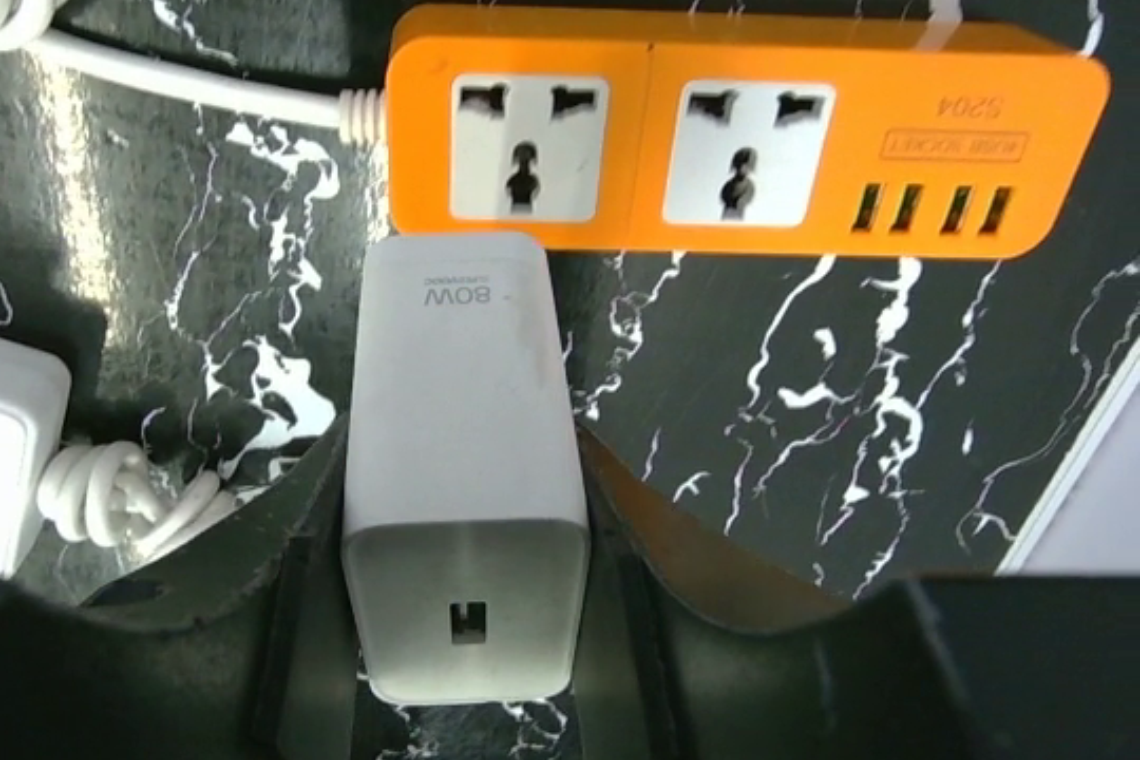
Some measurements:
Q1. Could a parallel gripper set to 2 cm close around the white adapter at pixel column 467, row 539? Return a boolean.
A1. False

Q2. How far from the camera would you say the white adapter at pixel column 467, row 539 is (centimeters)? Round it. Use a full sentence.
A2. In camera coordinates, the white adapter at pixel column 467, row 539 has a depth of 11 cm.

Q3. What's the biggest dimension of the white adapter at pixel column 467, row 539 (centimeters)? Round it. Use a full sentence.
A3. At full length, the white adapter at pixel column 467, row 539 measures close to 7 cm.

